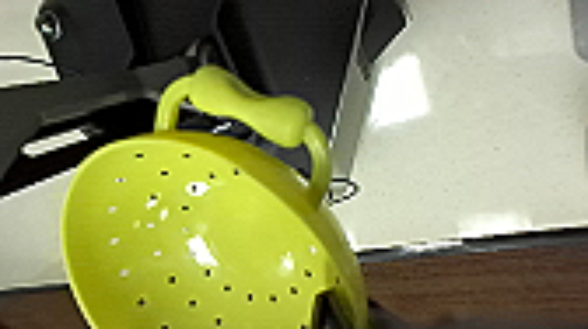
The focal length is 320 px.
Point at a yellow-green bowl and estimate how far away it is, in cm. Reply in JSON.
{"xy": [197, 232], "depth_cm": 15.9}
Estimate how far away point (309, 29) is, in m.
0.44
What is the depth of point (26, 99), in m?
0.25
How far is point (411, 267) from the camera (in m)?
0.85
